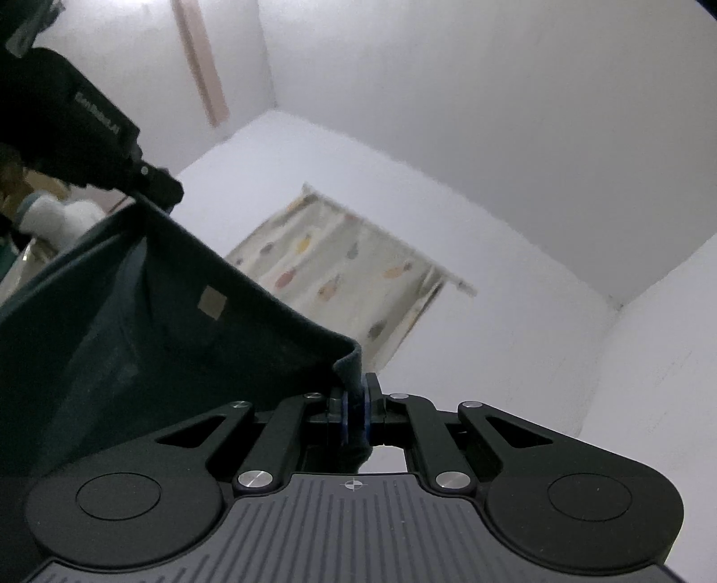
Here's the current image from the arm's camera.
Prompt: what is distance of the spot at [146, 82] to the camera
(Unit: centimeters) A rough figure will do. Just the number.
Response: 149

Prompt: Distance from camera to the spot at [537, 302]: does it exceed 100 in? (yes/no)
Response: no

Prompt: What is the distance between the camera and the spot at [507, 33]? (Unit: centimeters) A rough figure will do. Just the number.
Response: 86

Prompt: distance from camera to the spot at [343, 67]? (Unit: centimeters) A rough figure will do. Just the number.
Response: 161

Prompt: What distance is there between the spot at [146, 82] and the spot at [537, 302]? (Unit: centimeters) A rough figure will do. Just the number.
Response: 257

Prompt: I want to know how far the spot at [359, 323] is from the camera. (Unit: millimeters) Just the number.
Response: 1537

